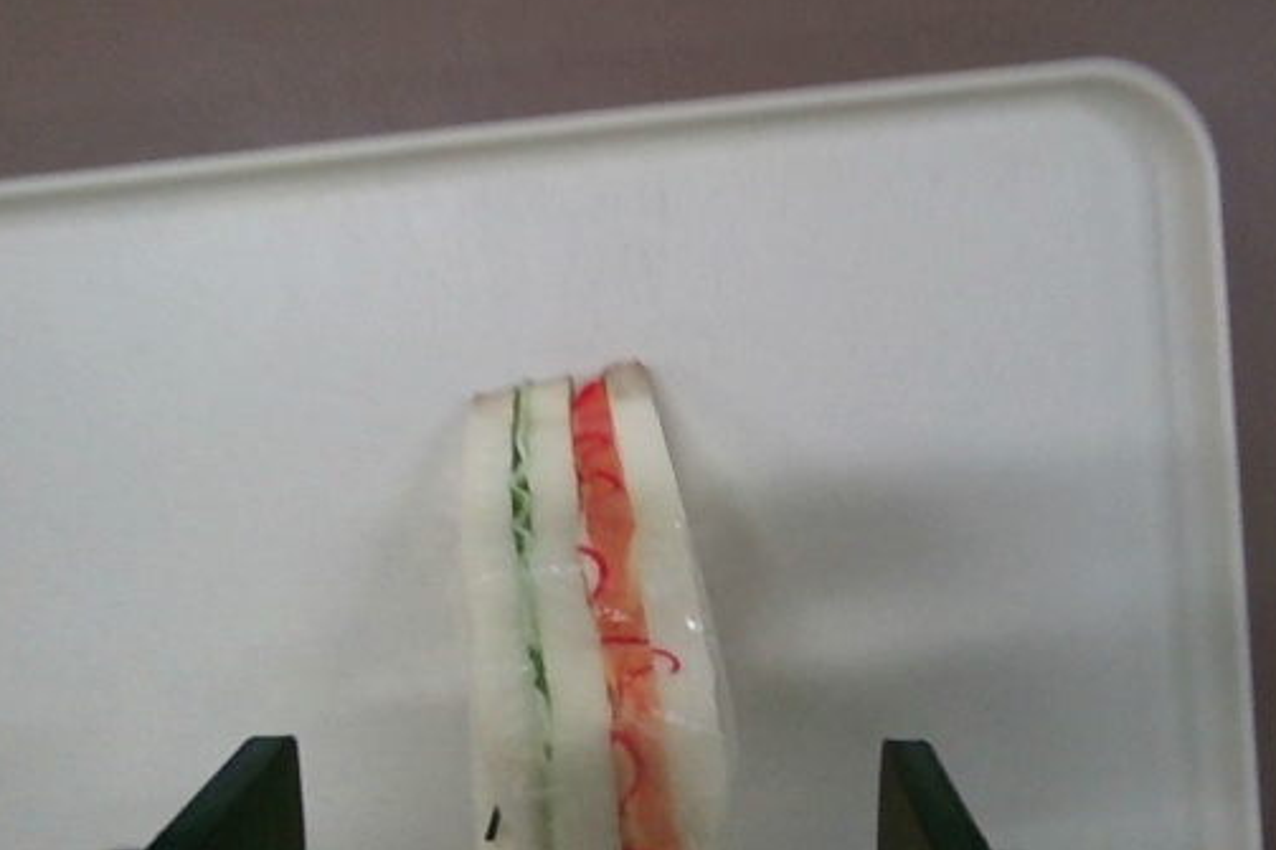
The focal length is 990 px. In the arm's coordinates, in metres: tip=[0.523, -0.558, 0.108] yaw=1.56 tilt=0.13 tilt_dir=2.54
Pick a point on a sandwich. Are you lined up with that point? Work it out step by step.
Sandwich: at (599, 693)
Going straight down, the gripper lands at: (598, 684)
Error right in the picture: about 0.000 m
Error up in the picture: about -0.002 m
Picture right, in the arm's axes = (cos(yaw), sin(yaw)) = (cos(1.56), sin(1.56)) = (0.011, 1.000)
Picture up, in the arm's axes = (-sin(yaw), cos(yaw)) = (-1.000, 0.011)
Move = error right * picture right + error up * picture up = 0.000 * (0.011, 1.000) + (-0.002) * (-1.000, 0.011) = (0.002, 0.000) m
New position = tip + move = (0.523, -0.558) + (0.002, 0.000) = (0.525, -0.558) m
Distance to move = sqrt(0.002^2 + 0.000^2) = 0.002 m
Lined up (within 0.02 m)? 0.002 < 0.02, so yes
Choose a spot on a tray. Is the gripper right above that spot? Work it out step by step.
Tray: at (156, 399)
Going straight down, the gripper lands at: (598, 684)
Error right in the picture: about -0.114 m
Error up in the picture: about 0.059 m
Picture right, in the arm's axes = (cos(yaw), sin(yaw)) = (cos(1.56), sin(1.56)) = (0.011, 1.000)
Picture up, in the arm's axes = (-sin(yaw), cos(yaw)) = (-1.000, 0.011)
Move = error right * picture right + error up * picture up = -0.114 * (0.011, 1.000) + 0.059 * (-1.000, 0.011) = (-0.060, -0.113) m
New position = tip + move = (0.523, -0.558) + (-0.060, -0.113) = (0.463, -0.671) m
Distance to move = sqrt((-0.060)^2 + (-0.113)^2) = 0.128 m
Lined up (within 0.02 m)? 0.128 >= 0.02, so no
